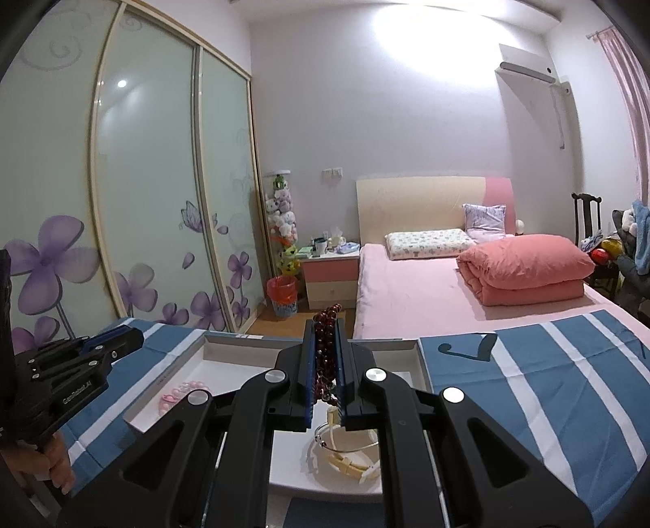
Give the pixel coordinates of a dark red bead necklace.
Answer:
(325, 345)

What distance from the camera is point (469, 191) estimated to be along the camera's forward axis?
1.845 meters

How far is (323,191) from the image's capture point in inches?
84.74

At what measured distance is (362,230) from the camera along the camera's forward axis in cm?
211.3

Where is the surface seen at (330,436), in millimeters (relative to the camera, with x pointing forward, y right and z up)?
(189, 5, -157)

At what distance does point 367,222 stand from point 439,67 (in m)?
1.716

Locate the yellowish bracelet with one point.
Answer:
(349, 463)

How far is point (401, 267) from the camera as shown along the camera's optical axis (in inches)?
60.84

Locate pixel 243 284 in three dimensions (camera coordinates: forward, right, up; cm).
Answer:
(190.7, -64.0, -15.9)

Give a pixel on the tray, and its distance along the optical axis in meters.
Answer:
(195, 366), 0.328 meters

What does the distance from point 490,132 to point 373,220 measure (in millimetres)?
1461

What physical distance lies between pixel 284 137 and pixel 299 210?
2.328 feet

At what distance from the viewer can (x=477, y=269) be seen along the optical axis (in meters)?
1.115

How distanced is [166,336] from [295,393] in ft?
1.586

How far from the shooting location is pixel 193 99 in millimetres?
1226

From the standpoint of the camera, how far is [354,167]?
2.050m

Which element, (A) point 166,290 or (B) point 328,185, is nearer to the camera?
(A) point 166,290

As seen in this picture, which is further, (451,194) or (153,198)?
(451,194)

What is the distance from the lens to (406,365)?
0.296 metres

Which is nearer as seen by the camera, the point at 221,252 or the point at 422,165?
the point at 221,252
